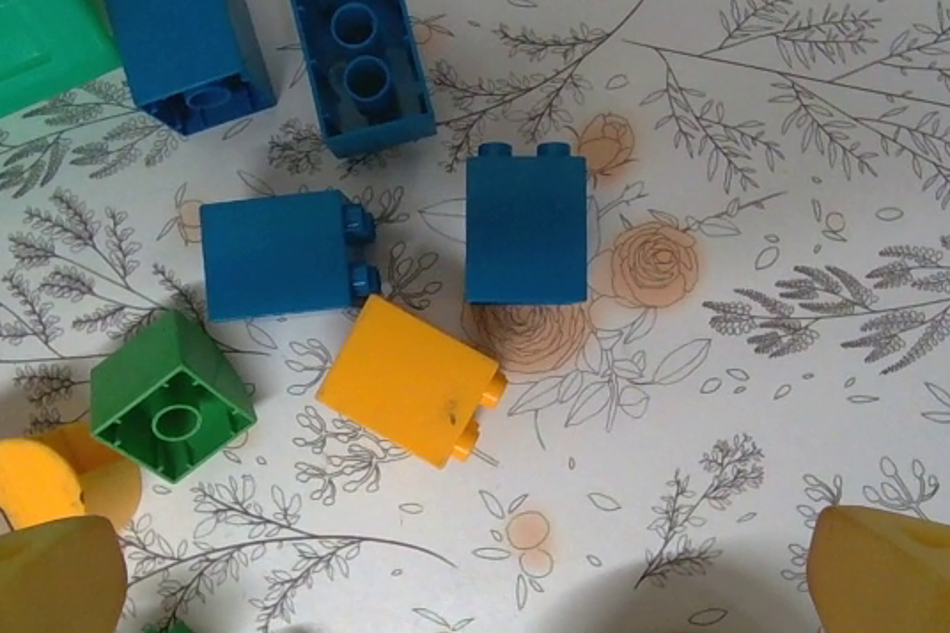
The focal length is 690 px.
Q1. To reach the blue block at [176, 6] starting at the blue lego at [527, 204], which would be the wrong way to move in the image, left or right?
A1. right

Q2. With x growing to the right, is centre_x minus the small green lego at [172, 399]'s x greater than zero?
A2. yes

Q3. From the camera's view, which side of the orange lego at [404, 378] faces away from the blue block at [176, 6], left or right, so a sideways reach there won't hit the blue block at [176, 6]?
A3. right

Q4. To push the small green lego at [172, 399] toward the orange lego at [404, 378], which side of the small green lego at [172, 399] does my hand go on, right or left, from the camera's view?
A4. left

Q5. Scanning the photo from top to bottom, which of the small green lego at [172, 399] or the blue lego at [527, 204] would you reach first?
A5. the blue lego

